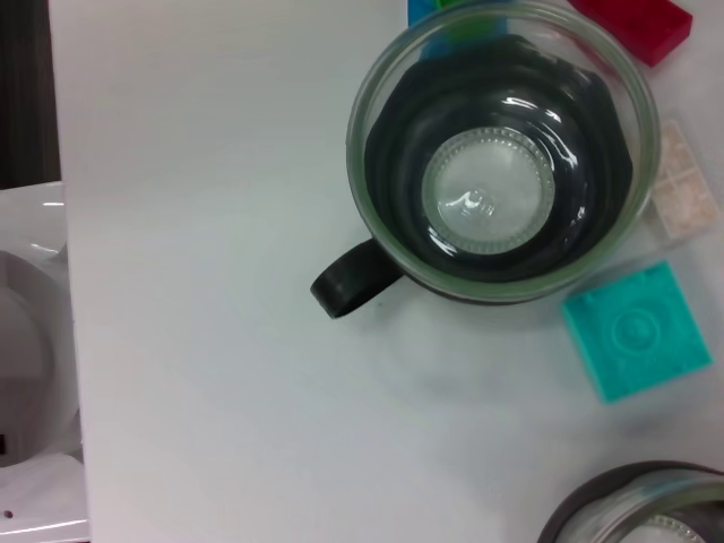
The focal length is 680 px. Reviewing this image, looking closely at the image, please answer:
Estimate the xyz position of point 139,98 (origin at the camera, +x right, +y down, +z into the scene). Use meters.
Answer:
(-0.078, -0.060, 0.235)

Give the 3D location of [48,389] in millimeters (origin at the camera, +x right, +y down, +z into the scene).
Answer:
(-327, 118, 706)

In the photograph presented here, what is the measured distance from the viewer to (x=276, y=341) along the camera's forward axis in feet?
0.73

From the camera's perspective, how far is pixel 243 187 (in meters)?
0.23

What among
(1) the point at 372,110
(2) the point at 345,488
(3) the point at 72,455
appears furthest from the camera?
(3) the point at 72,455

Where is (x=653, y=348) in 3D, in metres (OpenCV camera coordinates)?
(0.082, 0.022, 0.199)

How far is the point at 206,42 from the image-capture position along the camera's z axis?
0.770ft

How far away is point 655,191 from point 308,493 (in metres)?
0.14

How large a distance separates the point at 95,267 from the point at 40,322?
1.695 feet

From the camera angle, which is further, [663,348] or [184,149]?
[184,149]

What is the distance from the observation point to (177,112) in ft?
0.77

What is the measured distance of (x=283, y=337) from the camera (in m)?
0.22

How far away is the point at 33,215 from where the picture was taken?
0.80m

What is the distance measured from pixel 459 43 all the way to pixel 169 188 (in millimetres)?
108

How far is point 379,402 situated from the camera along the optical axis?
0.22 m

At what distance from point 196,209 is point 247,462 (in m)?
0.08

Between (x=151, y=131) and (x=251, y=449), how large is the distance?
11.1cm

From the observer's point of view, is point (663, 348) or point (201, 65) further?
point (201, 65)

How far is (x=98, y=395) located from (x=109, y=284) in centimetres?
3.7

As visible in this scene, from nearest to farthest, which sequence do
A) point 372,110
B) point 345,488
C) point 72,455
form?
point 372,110, point 345,488, point 72,455

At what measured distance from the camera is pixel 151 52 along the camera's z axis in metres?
0.24

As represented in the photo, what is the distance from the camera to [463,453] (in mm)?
214

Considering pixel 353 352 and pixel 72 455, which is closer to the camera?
pixel 353 352
